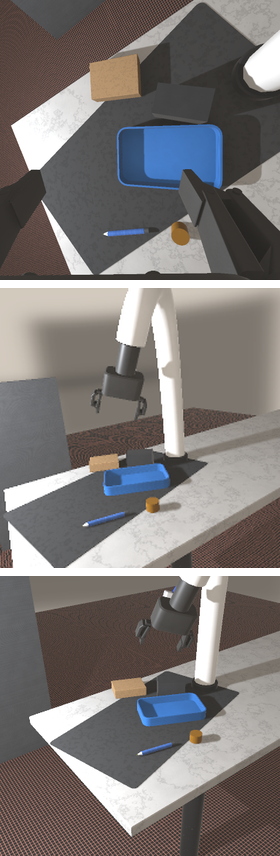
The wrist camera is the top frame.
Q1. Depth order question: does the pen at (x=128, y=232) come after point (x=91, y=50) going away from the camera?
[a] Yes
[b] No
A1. b

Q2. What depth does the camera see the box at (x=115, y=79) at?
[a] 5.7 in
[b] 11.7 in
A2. b

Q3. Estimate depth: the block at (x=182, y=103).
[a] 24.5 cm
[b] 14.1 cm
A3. a

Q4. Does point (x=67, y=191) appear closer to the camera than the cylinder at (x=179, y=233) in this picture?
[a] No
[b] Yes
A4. a

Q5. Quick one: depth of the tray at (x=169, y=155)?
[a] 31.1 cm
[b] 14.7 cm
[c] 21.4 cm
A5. a

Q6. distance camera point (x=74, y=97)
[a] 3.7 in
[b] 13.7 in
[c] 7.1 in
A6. b

